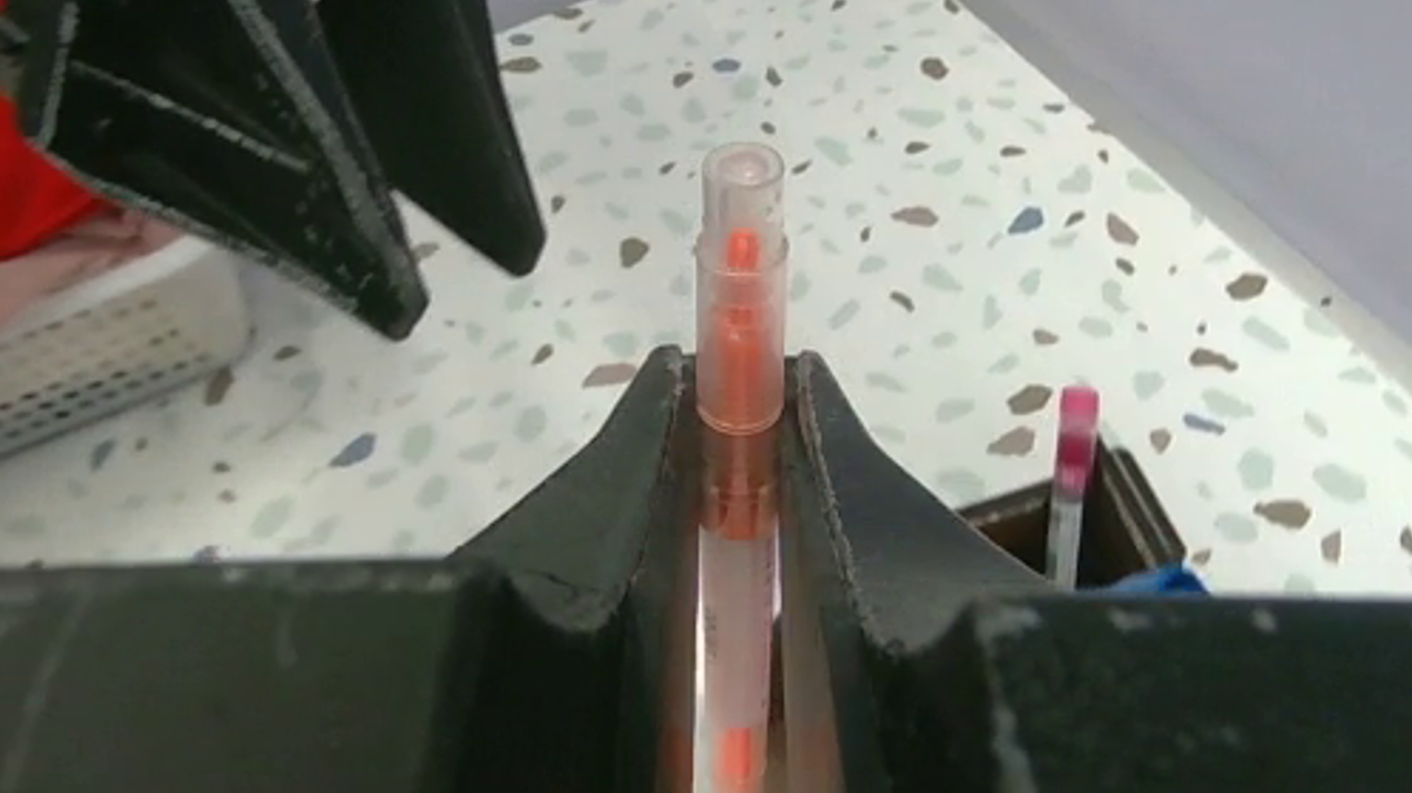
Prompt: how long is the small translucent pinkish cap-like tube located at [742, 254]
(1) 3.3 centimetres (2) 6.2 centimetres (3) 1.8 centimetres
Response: (1)

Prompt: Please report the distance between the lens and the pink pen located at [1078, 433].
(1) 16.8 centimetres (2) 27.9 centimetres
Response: (2)

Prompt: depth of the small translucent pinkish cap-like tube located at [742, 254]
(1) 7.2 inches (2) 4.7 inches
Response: (2)

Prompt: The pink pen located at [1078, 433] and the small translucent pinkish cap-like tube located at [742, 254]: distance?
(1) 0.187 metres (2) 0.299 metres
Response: (1)

